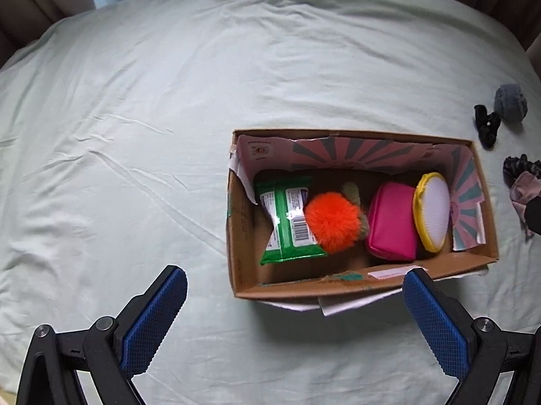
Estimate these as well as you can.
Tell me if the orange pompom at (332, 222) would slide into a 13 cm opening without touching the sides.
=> Yes
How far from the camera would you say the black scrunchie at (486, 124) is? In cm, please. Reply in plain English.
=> The distance from the camera to the black scrunchie at (486, 124) is 39.4 cm.
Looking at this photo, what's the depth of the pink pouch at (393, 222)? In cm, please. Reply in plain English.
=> The pink pouch at (393, 222) appears at a camera distance of 31.1 cm.
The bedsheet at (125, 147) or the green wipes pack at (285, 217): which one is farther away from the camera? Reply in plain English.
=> From the camera's viewpoint, the farther of the bedsheet at (125, 147) and the green wipes pack at (285, 217) is the bedsheet.
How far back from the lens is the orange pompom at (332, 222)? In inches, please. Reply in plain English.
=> From the lens, the orange pompom at (332, 222) is about 11.4 in away.
